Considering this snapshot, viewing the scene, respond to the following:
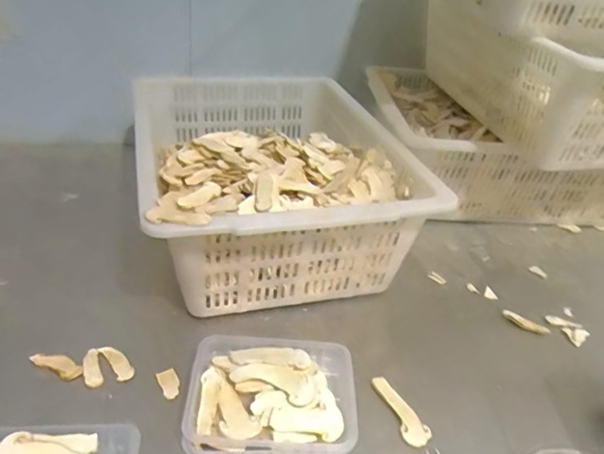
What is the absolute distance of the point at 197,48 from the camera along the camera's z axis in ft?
3.182

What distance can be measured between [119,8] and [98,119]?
621mm

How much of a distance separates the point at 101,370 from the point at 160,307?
0.381 feet

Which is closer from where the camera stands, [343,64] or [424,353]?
[424,353]

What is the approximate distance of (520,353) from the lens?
0.676 meters

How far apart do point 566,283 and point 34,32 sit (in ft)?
3.427

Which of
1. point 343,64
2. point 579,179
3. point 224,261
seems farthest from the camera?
point 343,64

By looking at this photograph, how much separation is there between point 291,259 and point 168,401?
8.86 inches

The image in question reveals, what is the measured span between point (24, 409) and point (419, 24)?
39.80 inches

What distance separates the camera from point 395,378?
628 millimetres

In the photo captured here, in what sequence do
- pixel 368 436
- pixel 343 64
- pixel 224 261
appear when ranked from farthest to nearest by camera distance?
1. pixel 343 64
2. pixel 224 261
3. pixel 368 436

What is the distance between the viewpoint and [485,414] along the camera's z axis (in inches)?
23.13

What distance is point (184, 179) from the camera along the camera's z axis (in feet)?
1.983

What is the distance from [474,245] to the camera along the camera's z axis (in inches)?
34.74

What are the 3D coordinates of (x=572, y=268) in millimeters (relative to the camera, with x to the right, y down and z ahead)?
(469, 71, 842)

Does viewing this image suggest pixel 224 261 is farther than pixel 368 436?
Yes

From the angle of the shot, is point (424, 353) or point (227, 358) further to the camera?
point (424, 353)

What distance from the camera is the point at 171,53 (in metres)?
0.948

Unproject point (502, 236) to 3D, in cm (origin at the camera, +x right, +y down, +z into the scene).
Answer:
(37.9, 1.8, 91.6)

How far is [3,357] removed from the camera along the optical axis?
0.574 metres

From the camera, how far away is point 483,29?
0.760m

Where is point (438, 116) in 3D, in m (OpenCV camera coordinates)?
(0.271, -0.218, 0.961)

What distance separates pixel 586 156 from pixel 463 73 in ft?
0.838
